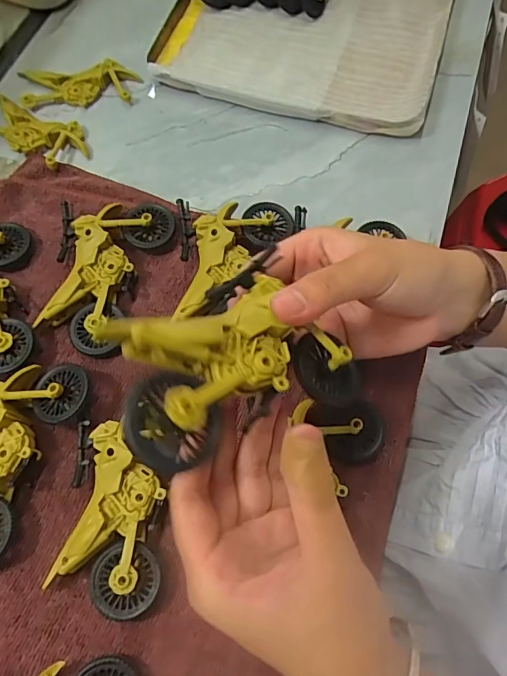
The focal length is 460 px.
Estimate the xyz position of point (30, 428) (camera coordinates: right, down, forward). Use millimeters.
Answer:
(-133, 54, 270)

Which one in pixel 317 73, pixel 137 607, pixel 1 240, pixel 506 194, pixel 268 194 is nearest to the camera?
pixel 137 607

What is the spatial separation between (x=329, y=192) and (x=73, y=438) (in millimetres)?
258

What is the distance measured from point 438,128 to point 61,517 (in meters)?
0.40

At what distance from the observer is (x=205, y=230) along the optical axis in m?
0.32

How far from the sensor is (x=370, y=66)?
41.5 cm

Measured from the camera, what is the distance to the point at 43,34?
0.42 m

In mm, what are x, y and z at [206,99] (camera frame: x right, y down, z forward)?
(-40, -203, 396)

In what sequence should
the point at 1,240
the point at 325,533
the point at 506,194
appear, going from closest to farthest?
1. the point at 325,533
2. the point at 1,240
3. the point at 506,194

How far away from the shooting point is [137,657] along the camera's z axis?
230 mm

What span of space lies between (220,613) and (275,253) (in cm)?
15.6

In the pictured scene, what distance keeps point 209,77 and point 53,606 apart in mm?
397

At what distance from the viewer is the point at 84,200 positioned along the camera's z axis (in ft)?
1.14

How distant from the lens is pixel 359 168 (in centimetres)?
37.1

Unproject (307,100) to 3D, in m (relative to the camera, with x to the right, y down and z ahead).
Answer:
(0.045, -0.196, 0.385)

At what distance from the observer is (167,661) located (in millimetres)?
230

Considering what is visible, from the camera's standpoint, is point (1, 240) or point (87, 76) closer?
point (1, 240)

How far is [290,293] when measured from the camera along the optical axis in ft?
0.63

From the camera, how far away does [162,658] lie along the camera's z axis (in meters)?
0.23

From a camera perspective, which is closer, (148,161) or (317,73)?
(148,161)

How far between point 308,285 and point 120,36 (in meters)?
0.38

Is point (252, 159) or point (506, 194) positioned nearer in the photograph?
point (252, 159)

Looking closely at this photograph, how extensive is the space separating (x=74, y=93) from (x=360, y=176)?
0.814 ft
